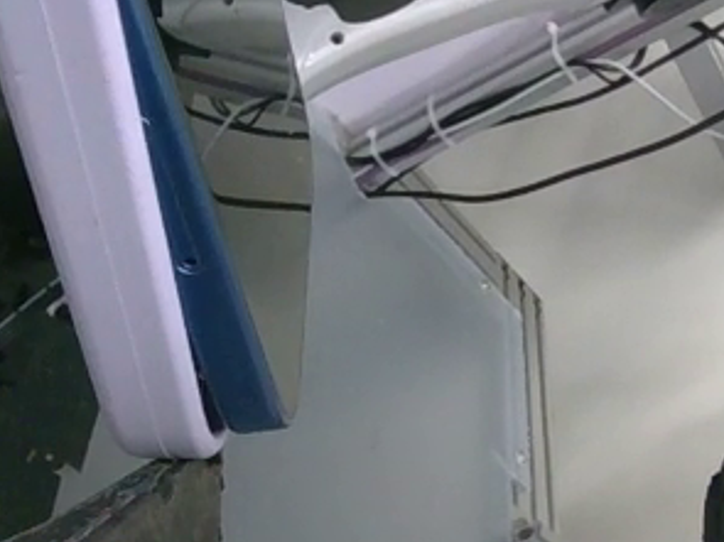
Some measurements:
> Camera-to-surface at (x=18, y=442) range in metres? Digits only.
0.474
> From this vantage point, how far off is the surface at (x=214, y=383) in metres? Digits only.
0.127
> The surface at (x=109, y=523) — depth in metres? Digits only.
0.112
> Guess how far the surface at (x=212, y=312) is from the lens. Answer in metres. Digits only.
0.122
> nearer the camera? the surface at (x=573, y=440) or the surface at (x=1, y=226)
surface at (x=1, y=226)
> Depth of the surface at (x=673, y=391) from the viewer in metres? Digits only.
1.398
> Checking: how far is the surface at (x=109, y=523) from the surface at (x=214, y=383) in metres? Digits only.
0.021
